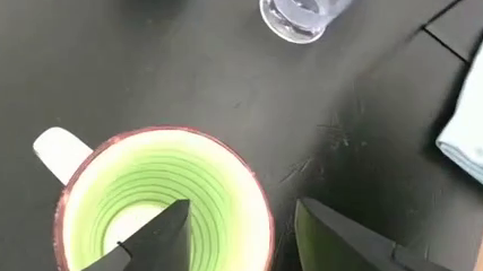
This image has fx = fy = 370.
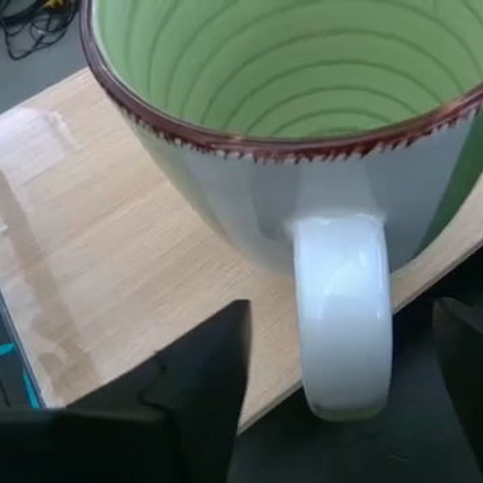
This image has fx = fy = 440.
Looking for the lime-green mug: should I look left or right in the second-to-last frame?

Left

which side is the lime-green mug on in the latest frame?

Right

